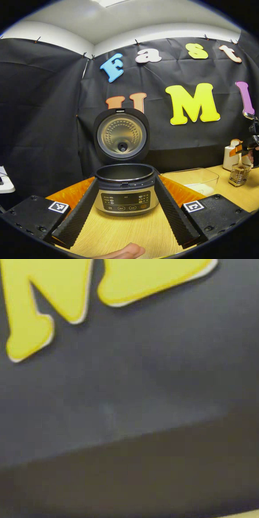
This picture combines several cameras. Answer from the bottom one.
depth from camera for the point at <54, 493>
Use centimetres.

48.3

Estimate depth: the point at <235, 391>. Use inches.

12.0

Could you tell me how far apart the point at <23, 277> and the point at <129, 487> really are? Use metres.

0.417

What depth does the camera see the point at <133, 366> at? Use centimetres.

35.4

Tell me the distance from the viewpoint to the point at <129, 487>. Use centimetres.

41.4

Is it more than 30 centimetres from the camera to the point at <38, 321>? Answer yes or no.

yes

